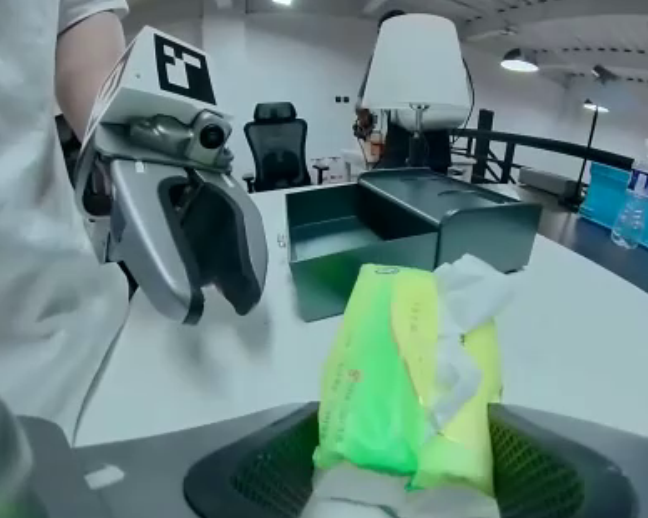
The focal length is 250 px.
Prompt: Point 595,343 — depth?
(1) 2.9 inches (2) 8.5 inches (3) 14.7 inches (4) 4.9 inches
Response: (4) 4.9 inches

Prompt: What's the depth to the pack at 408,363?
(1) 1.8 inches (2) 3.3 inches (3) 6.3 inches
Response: (2) 3.3 inches

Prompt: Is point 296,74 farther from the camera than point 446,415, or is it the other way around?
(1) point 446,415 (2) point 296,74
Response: (2) point 296,74

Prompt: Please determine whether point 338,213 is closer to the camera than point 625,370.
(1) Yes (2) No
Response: (2) No

